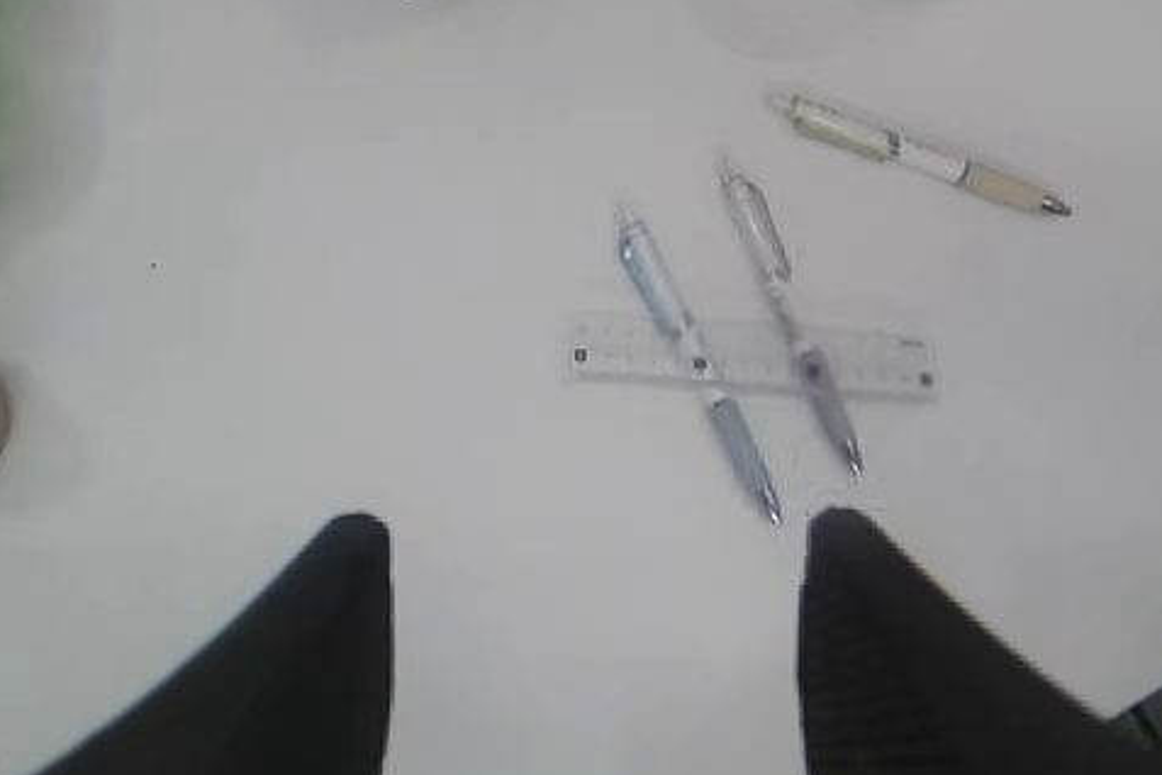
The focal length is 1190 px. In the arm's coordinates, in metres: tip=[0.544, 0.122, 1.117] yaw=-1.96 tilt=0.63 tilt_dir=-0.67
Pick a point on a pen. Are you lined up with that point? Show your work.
Pen: at (641, 261)
Going straight down, the gripper lands at: (398, 578)
Error right in the image: about 0.094 m
Error up in the image: about 0.128 m
Image right, in the arm's axes = (cos(yaw), sin(yaw)) = (cos(-1.96), sin(-1.96)) = (-0.379, -0.925)
Image up, in the arm's axes = (-sin(yaw), cos(yaw)) = (0.925, -0.379)
Move = error right * image right + error up * image up = 0.094 * (-0.379, -0.925) + 0.128 * (0.925, -0.379) = (0.083, -0.135) m
Target = tip + move = (0.544, 0.122) + (0.083, -0.135) = (0.627, -0.013) m
Length of the move = sqrt(0.083^2 + (-0.135)^2) = 0.158 m
Lined up (within 0.02 m)? 0.158 >= 0.02, so no
